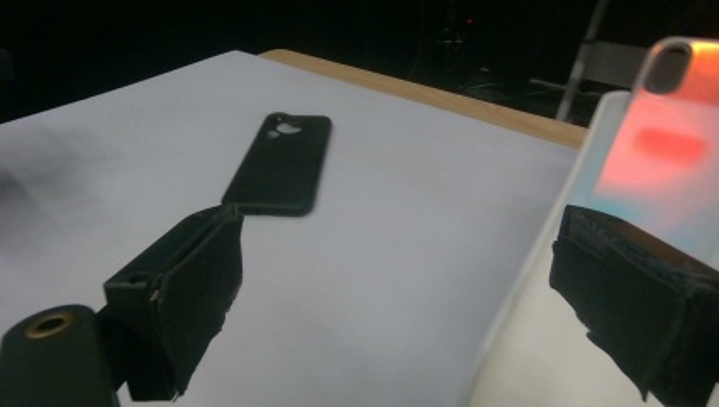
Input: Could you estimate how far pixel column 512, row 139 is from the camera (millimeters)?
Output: 393 millimeters
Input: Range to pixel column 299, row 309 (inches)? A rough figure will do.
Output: 9 inches
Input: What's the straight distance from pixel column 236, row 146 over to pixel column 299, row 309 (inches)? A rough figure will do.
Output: 9 inches
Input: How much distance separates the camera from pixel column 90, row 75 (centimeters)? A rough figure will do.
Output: 99 centimeters
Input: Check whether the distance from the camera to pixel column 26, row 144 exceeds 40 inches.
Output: No
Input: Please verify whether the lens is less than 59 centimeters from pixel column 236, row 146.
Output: Yes
